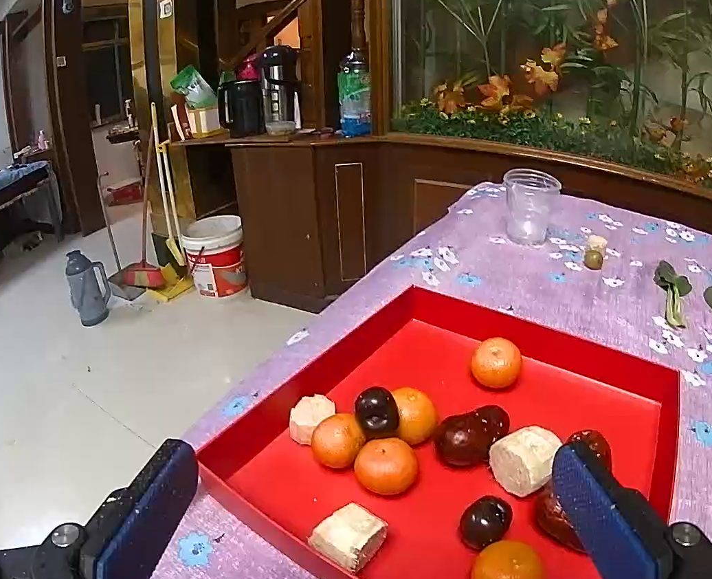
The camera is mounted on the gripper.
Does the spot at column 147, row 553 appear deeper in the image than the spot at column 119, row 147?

No

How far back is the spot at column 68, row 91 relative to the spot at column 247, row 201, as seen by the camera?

Estimated 0.89 m.

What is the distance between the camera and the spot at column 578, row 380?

Estimated at 0.29 m.

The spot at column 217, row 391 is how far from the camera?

Approximately 1.41 m.

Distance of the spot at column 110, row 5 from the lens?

That's 3.44 m.

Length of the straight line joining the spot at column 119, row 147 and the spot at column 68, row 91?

Somewhere around 1.11 m.

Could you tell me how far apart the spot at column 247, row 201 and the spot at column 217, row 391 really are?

0.79 m

